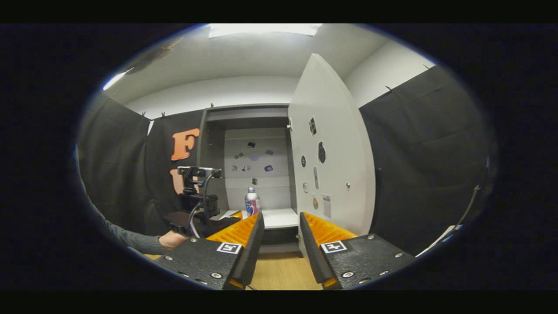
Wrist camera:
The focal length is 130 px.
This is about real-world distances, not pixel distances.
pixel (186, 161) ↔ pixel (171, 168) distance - 17cm
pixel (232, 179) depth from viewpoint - 80cm
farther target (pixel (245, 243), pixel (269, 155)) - pixel (269, 155)
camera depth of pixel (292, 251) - 55cm
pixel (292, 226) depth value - 52cm
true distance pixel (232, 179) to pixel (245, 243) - 76cm
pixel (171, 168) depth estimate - 73cm
